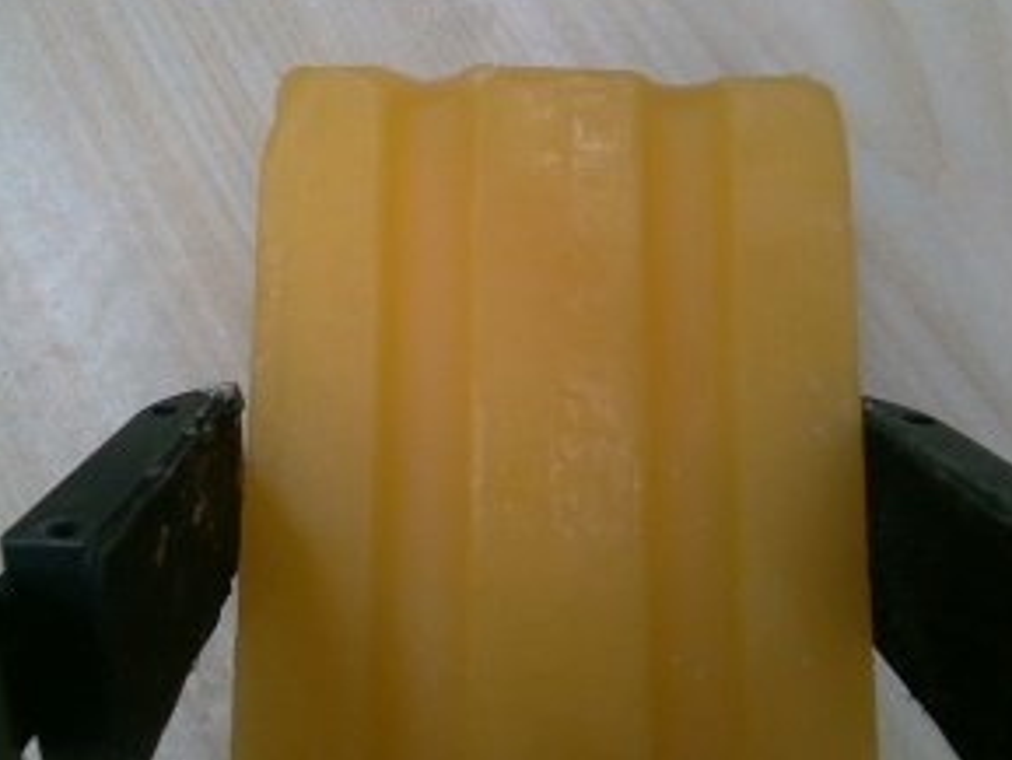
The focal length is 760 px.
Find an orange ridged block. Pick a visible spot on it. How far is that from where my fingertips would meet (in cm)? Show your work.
Where the fingertips would meet: pixel (510, 415), depth: about 11.2 cm
Orange ridged block: pixel (558, 562), depth: about 7.7 cm
Ahead = object depth - fingertip depth = 7.7 - 11.2 = -3.5 cm
Right of the fingertips: about 0.2 cm
Down from the fingertips: about 1.3 cm
Total distance = sqrt(ahead^2 + right^2 + down^2) = sqrt((-3.5)^2 + 0.2^2 + 1.3^2) = 3.7 cm
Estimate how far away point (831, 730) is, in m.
0.077
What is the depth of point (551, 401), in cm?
8.0
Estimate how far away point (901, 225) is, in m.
0.123
